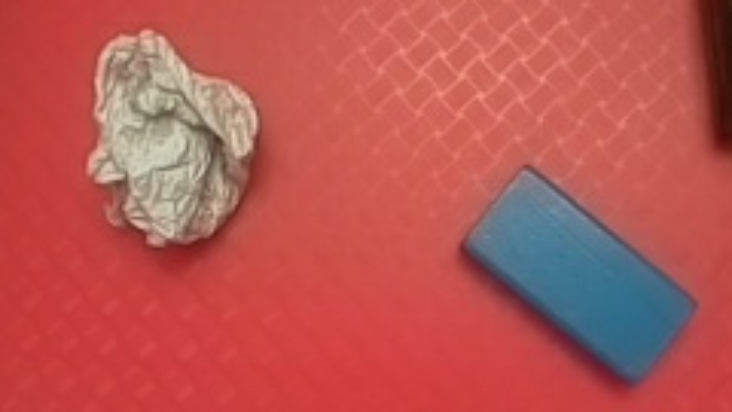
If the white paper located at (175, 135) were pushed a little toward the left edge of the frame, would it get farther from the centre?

Yes.

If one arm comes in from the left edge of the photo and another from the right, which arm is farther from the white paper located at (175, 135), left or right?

Right.

